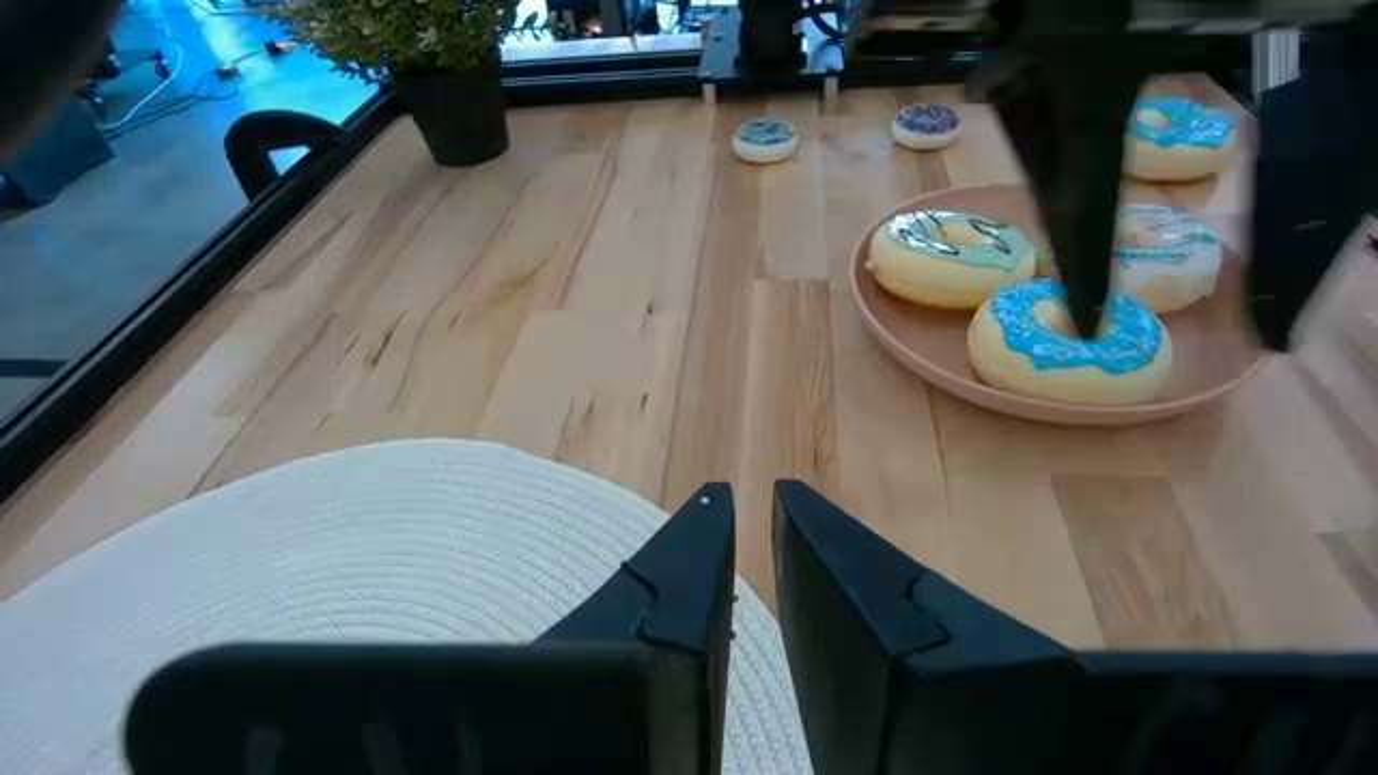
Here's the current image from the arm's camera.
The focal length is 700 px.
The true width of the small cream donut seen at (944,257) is 0.079 m.
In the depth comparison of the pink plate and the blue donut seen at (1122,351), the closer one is the blue donut.
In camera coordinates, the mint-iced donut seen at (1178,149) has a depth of 0.425 m.
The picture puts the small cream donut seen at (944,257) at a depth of 0.343 m.
